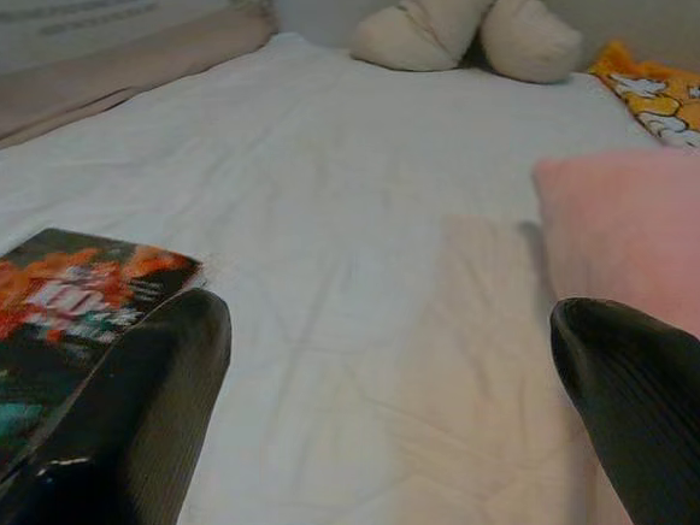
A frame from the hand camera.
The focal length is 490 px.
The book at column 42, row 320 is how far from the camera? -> The camera is 0.312 metres from the book at column 42, row 320.
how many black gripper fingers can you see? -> two
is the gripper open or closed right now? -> it's open
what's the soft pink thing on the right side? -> it looks like a pink pillow or cushion.
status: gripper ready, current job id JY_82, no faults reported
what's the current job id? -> JY_82
